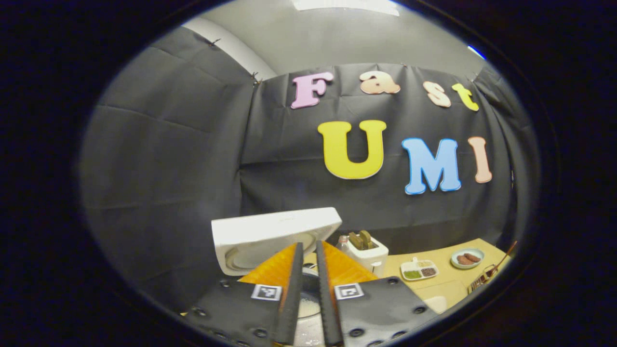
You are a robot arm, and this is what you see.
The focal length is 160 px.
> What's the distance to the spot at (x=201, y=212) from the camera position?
62.7 cm
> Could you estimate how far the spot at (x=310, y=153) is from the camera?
80.4 cm
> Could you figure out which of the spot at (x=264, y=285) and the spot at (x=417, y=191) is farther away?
The spot at (x=417, y=191)
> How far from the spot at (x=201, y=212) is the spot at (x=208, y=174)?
23.6 cm
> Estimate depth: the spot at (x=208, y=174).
70.6 cm
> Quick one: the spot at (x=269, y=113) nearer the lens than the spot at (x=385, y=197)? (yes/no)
No
